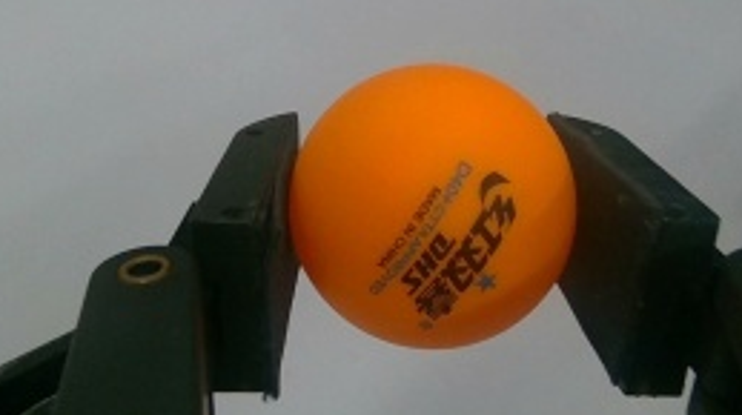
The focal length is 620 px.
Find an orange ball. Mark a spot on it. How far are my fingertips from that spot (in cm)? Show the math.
Where the fingertips would meet: at (413, 168), depth ≈ 11.2 cm
Orange ball: at (431, 178), depth ≈ 8.1 cm
Forward = object depth − fingertip depth = 8.1 − 11.2 = -3.1 cm
Right of the fingertips ≈ 0.0 cm
Down from the fingertips ≈ 0.1 cm
Total distance = √(forward² + right² + down²) = √((-3.1)² + 0.0² + 0.1²) = 3.1 cm
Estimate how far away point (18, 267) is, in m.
0.222
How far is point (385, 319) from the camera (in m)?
0.085
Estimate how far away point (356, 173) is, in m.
0.084
